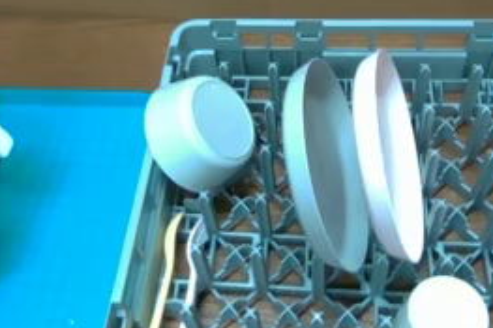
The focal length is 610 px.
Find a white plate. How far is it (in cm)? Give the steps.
Position in the image: (336, 240)
Edges: (305, 63), (339, 267)
Apparent size = √((339 - 305)² + (267 - 63)²) = 207 px
True size ≈ 16.4 cm
Depth = focal length × true size / apparent size = 610 × 16.4 / 207 = 48.3 cm
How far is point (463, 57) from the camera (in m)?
0.663
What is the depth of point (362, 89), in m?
0.473
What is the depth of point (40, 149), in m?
0.714
